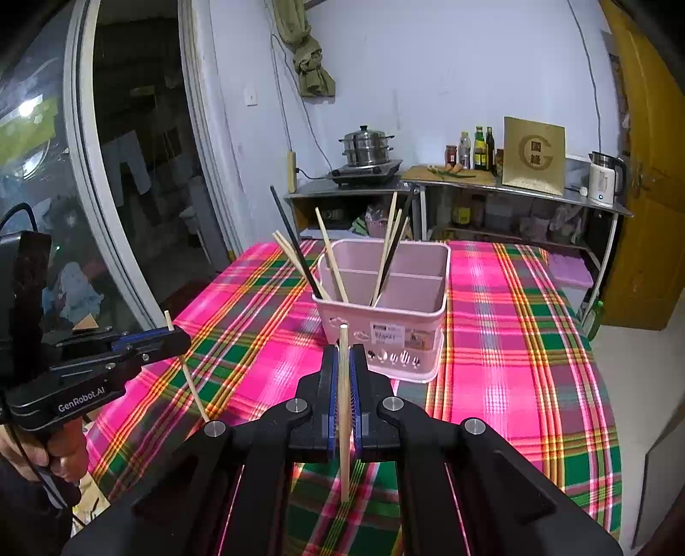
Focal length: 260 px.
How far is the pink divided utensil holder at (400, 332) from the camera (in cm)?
27.6
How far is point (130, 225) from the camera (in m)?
2.110
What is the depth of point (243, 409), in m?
0.301
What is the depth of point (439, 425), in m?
0.069
